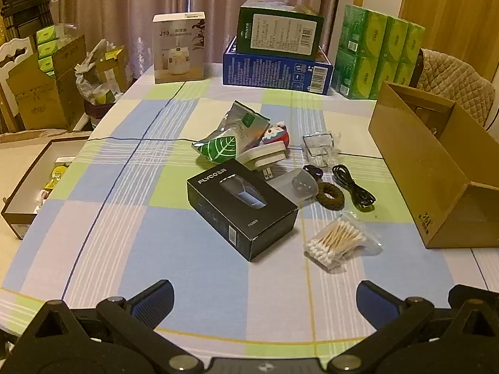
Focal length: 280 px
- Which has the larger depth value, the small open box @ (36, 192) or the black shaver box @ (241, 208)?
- The small open box
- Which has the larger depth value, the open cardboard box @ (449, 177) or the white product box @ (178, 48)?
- The white product box
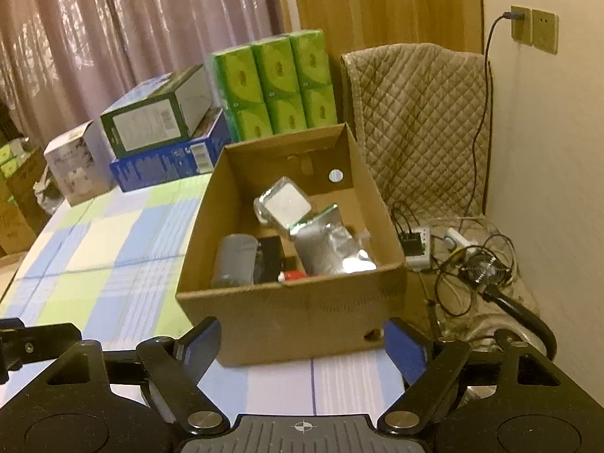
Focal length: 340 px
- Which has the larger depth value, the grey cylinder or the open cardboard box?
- The grey cylinder
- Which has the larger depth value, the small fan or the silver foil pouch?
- The small fan
